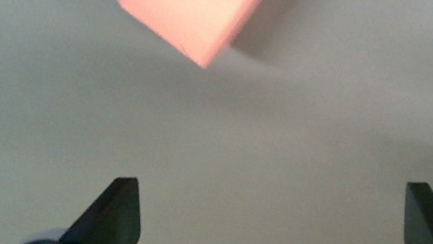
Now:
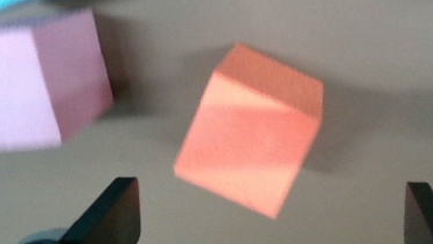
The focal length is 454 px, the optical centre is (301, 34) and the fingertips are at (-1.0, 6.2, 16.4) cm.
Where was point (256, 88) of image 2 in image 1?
out of view
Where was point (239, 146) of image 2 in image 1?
out of view
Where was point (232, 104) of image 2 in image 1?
out of view
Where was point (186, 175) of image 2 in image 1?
[127, 9]
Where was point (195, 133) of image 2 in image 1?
out of view
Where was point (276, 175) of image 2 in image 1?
[211, 22]
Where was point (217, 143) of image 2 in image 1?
out of view
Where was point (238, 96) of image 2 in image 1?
out of view
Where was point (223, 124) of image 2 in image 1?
out of view
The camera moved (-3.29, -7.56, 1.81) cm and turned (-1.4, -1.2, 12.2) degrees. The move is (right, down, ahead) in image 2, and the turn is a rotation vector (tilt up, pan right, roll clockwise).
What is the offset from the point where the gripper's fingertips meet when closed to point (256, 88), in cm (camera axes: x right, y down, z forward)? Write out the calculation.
In image 1: out of view, so can't triangulate
Depth by eye ≈ 23.1 cm
Right of the camera = (x - centre x) × depth / focal length = (256 - 301) × 23.1 / 454 = -2.3 cm
Down from the camera = (y - centre y) × depth / focal length = (88 - 34) × 23.1 / 454 = 2.7 cm
From the fingertips = (right, down, depth) - fingertips = (-2.3, 2.7, 23.1) - (-1.0, 6.2, 16.4) = (-1.3, -3.5, 6.7) cm
Between the fingers? no
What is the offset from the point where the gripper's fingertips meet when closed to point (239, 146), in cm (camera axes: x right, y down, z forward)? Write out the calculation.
In image 1: out of view, so can't triangulate
Depth by eye ≈ 23.3 cm
Right of the camera = (x - centre x) × depth / focal length = (239 - 301) × 23.3 / 454 = -3.2 cm
Down from the camera = (y - centre y) × depth / focal length = (146 - 34) × 23.3 / 454 = 5.7 cm
From the fingertips = (right, down, depth) - fingertips = (-3.2, 5.7, 23.3) - (-1.0, 6.2, 16.4) = (-2.2, -0.5, 6.9) cm
Between the fingers? no
